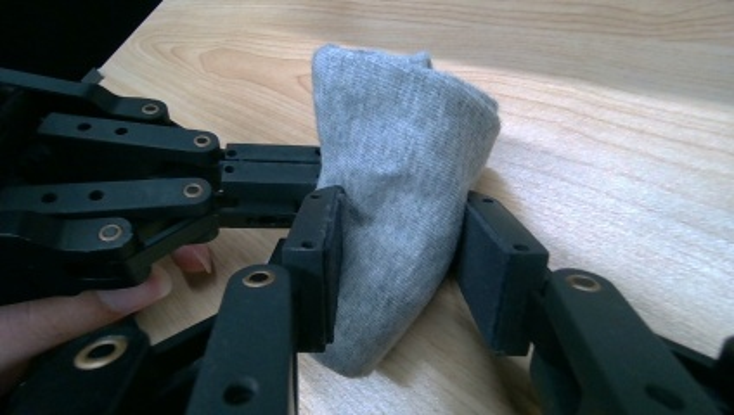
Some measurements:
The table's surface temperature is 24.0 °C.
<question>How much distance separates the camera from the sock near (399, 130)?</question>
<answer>Around 0.084 metres.</answer>
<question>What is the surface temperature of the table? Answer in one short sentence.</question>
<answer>The table's surface temperature is 24.0 °C.</answer>
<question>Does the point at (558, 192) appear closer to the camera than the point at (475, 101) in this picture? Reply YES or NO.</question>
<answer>NO.</answer>
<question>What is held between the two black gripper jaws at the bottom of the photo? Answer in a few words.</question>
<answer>A folded grey sock</answer>
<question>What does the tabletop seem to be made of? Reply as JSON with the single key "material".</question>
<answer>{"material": "wood"}</answer>
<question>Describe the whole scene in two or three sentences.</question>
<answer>A folded grey piece of knitted fabric, which looks like a sock, is held between black gripper jaws over a light table with a wood grain. Another black jointed mechanism reaches in from the left, with a person's fingers visible beneath it.</answer>
